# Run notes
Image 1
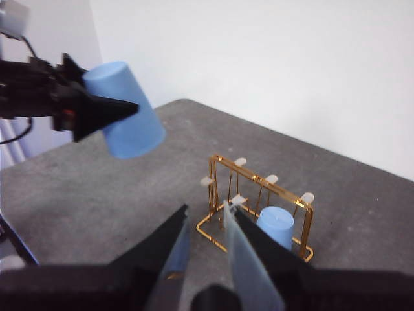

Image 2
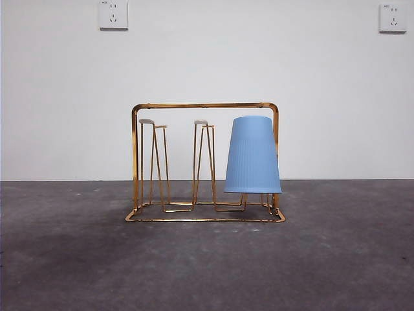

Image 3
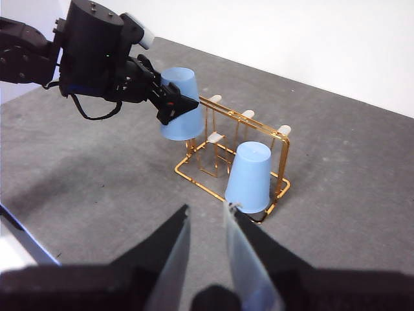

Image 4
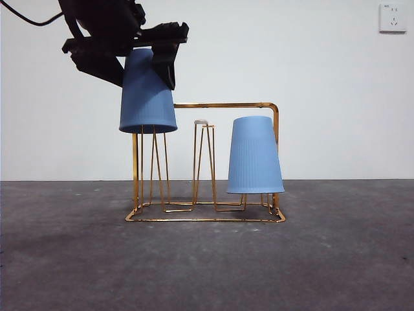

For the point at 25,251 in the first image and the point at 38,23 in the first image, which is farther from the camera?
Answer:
The point at 38,23 in the first image
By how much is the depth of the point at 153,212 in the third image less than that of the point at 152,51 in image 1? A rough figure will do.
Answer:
26 in
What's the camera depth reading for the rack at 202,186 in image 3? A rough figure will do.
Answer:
24 in
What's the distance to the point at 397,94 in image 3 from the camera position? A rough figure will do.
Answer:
29 in
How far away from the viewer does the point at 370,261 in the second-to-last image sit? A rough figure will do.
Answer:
19 in
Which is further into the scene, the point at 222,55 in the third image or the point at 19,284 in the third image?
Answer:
The point at 222,55 in the third image
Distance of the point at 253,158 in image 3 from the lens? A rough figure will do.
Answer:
18 in
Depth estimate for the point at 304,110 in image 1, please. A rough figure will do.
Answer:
35 in
